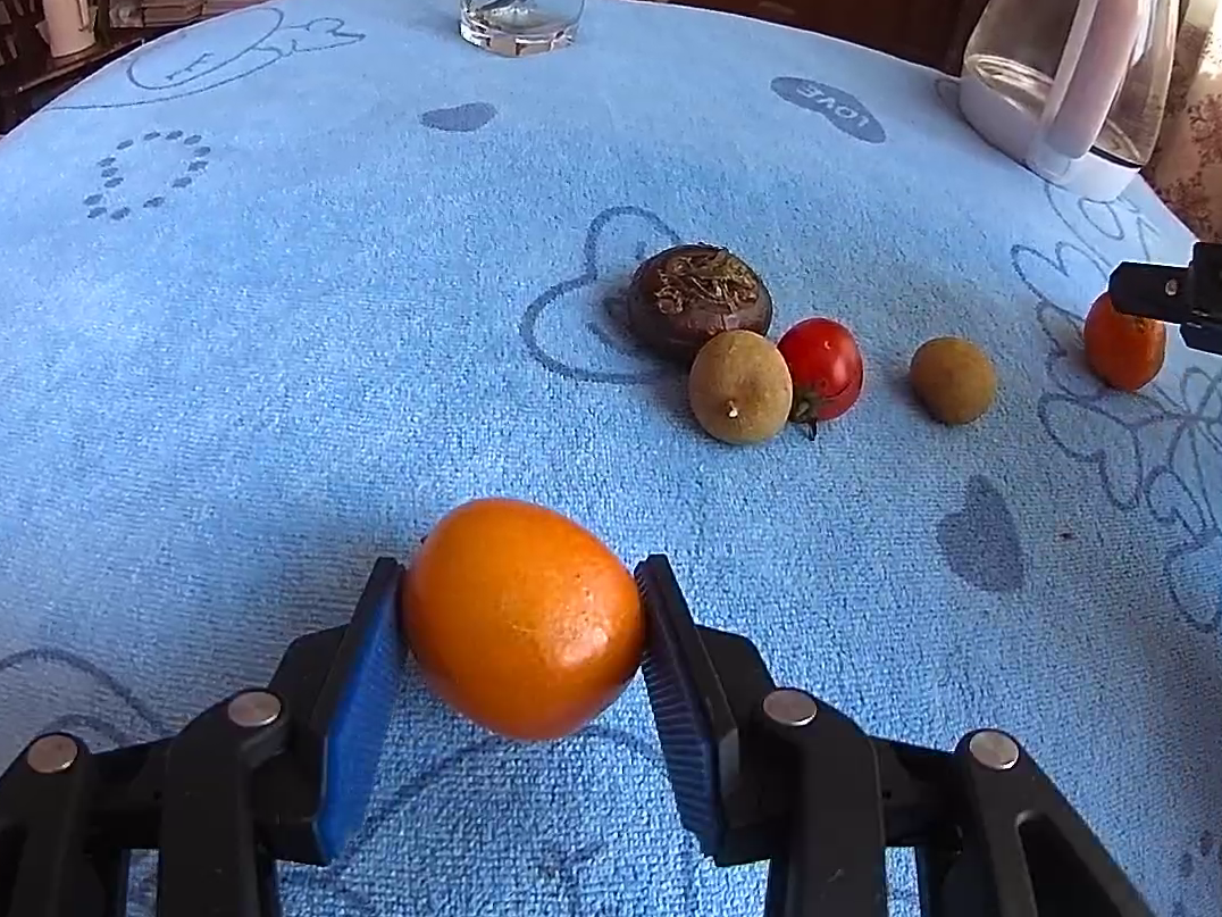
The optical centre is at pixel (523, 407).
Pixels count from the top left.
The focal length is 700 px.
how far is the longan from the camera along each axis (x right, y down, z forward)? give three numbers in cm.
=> 5.2, -0.2, 16.2
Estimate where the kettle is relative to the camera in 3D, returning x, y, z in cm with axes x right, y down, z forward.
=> 31.1, -19.8, 26.7
